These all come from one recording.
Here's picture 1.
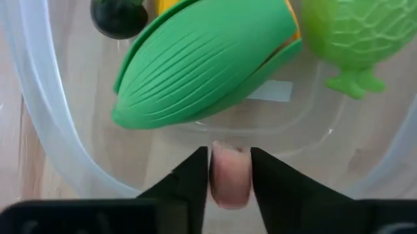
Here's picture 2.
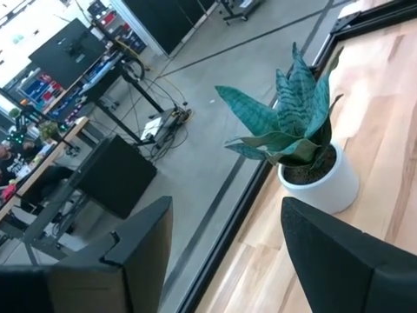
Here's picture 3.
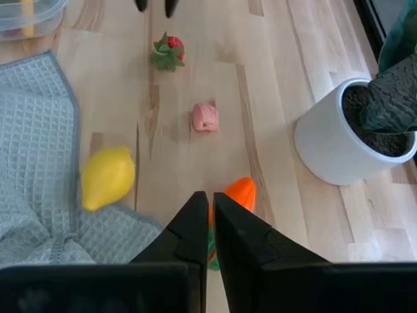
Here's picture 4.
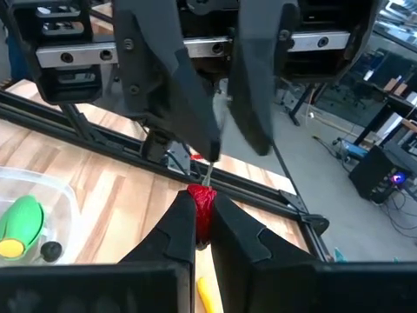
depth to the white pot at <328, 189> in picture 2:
39.0 cm
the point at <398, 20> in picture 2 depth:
61.7 cm
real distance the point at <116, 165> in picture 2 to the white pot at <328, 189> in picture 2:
235.5 cm
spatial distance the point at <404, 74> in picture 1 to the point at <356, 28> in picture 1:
9.0 cm
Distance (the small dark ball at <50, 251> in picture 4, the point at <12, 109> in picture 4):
33.4 cm
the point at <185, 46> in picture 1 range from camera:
7.8 cm
